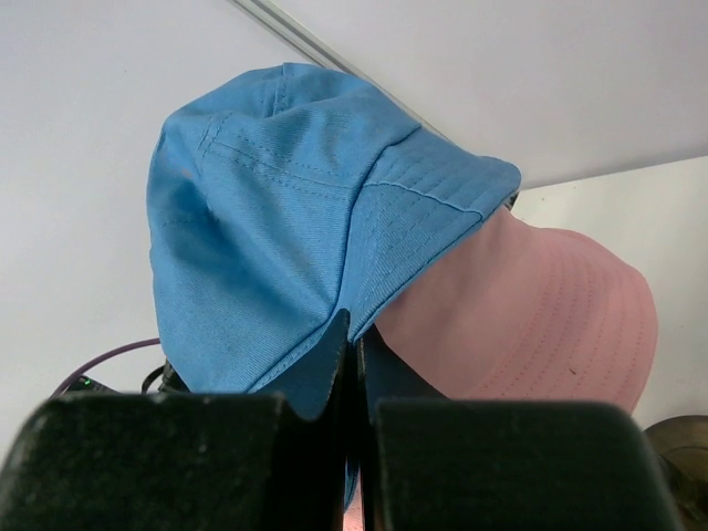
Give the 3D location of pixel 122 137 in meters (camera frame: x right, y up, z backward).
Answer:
(-0.363, 0.201, -0.657)

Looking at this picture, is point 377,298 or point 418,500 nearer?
point 418,500

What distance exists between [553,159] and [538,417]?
2.642 ft

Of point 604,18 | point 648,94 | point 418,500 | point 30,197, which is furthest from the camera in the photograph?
point 30,197

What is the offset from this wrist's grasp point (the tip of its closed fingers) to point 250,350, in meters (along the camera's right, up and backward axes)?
(-0.041, -0.015, -0.020)

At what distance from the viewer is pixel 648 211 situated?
0.594 m

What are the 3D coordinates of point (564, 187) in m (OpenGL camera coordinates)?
(0.369, 0.146, -0.772)

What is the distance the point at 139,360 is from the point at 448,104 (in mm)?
661

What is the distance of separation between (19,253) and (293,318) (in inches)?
25.16

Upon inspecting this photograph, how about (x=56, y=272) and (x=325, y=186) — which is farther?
(x=56, y=272)

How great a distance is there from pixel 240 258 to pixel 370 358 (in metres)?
0.117

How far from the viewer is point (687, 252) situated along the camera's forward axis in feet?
1.699

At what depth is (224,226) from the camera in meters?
0.210

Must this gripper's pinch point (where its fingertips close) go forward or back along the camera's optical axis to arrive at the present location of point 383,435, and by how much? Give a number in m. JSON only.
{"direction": "back", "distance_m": 0.114}

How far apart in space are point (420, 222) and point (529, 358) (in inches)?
3.67

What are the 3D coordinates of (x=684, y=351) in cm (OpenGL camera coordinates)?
(35.5, -9.0, -46.7)

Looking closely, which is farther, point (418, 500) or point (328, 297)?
point (328, 297)

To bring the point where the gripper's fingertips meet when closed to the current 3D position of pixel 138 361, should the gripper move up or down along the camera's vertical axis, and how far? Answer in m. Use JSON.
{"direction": "down", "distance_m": 0.129}

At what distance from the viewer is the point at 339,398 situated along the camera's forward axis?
0.077 m

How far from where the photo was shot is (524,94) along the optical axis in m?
0.634

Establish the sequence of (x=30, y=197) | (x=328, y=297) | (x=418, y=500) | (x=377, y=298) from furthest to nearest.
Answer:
(x=30, y=197) → (x=328, y=297) → (x=377, y=298) → (x=418, y=500)

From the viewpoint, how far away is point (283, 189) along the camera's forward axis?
0.633 ft

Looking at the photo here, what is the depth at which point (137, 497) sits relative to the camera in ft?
0.098

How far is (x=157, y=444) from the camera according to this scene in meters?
0.032

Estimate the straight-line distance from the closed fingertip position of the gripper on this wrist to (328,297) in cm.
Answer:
1.8

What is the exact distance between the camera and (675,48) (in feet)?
1.520

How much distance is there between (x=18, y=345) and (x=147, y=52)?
47.7 cm
